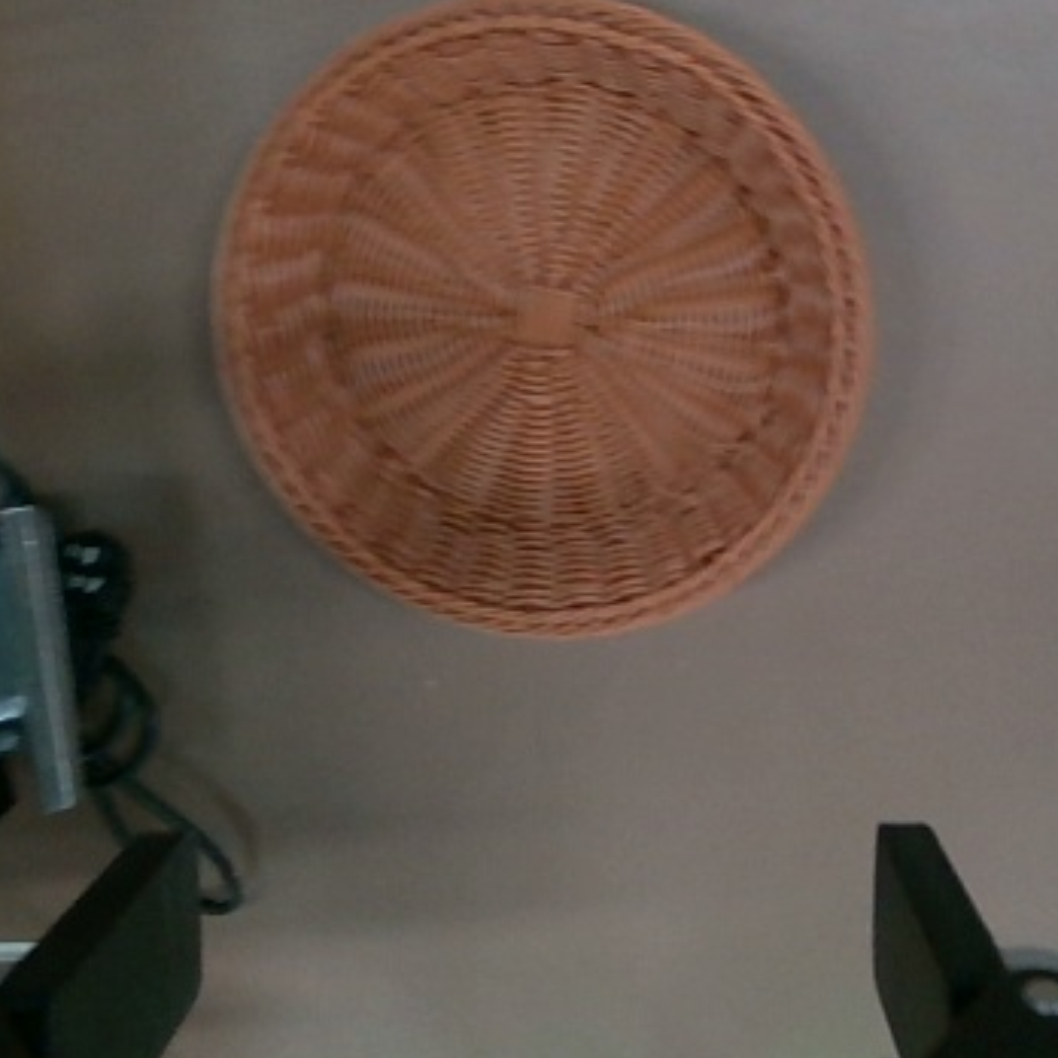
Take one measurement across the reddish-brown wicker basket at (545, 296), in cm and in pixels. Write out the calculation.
Real size ≈ 29.1 cm
Edge pixels: (217, 313), (867, 313)
Size in the image = 867 − 217 = 650 px
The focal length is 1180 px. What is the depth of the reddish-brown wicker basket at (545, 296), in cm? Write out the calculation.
Distance = focal length × real size / size in the image = 1180 × 29.1 / 650 = 52.8 cm
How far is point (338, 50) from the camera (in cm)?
54.9
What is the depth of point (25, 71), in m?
0.555
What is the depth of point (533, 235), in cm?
55.8
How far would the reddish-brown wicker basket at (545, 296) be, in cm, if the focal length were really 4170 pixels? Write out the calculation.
Distance = focal length × real size / size in the image = 4170 × 29.1 / 650 = 186.7 cm
